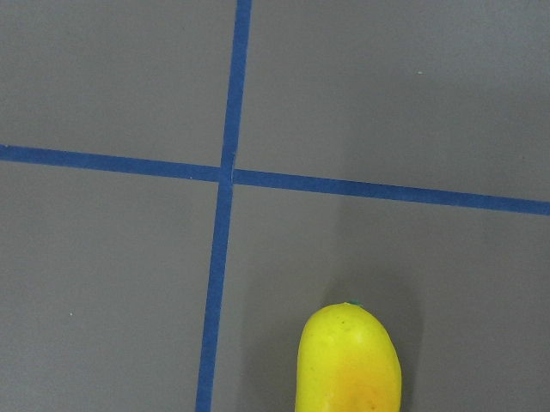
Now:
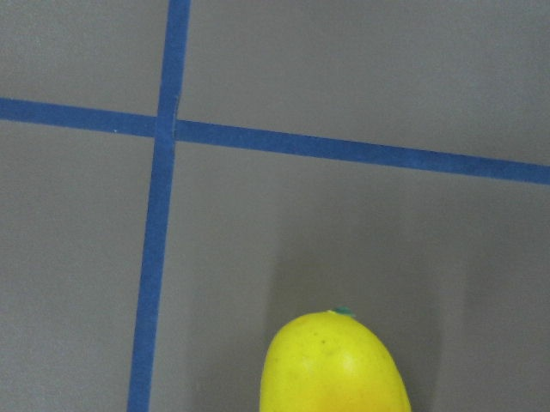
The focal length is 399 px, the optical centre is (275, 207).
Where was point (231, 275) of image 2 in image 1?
[274, 278]
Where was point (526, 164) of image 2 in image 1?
[484, 196]
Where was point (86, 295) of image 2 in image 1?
[172, 294]
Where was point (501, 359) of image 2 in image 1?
[467, 336]
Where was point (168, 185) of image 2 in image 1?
[229, 216]
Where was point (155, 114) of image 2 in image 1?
[218, 165]
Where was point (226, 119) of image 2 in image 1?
[269, 168]
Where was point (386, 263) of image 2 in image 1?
[384, 268]
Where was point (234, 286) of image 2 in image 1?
[276, 286]
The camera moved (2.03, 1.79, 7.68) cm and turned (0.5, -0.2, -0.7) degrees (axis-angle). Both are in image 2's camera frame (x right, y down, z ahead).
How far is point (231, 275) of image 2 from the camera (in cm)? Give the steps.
Match in image 1: (274, 278)
Lens distortion: small
Corrected for the turn = (274, 278) rotated by (-0.5, 0.2, 0.7) degrees = (275, 282)
Parallax in x = 275 − 231 = 44 px
Pixels from centre = 275 − 275 = 0 px
Depth = (focal length × move right − pixels from centre × move ahead) / parallax = (399 × 2.03 − 0 × 7.68) / 44 = (809.97 − 0) / 44 = 809.97 / 44 = 18.4 cm
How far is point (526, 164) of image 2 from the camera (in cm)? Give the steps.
Match in image 1: (484, 196)
Lens distortion: small
Corrected for the turn = (484, 196) rotated by (-0.5, 0.2, 0.7) degrees = (486, 202)
Parallax in x = 486 − 526 = -40 px
Pixels from centre = 486 − 275 = 211 px
Depth = (focal length × move right − pixels from centre × move ahead) / parallax = (399 × 2.03 − 211 × 7.68) / (-40) = (809.97 − 1620.48) / (-40) = -810.51 / (-40) = 20.3 cm
